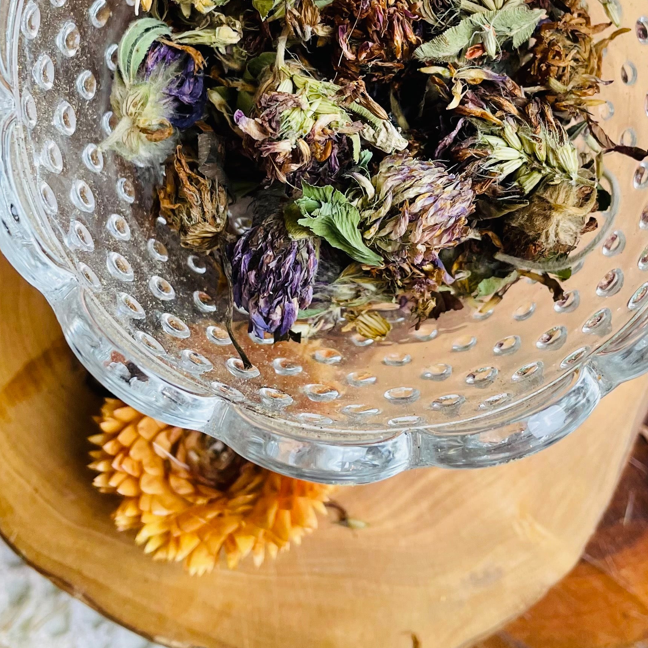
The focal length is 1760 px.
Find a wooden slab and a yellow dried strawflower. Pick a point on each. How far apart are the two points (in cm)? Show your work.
Wooden slab: pixel (14, 338), depth: about 30.6 cm
Yellow dried strawflower: pixel (198, 494), depth: about 30.3 cm
Difference across the image: about 4.2 cm
Depth difference = 30.6 - 30.3 = 0.3 cm
Distance = sqrt(difference across the image^2 + depth difference^2) = sqrt(4.2^2 + 0.3^2) = 4.2 cm
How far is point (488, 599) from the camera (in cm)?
30.9
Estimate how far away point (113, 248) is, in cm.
28.9
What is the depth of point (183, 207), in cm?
27.4
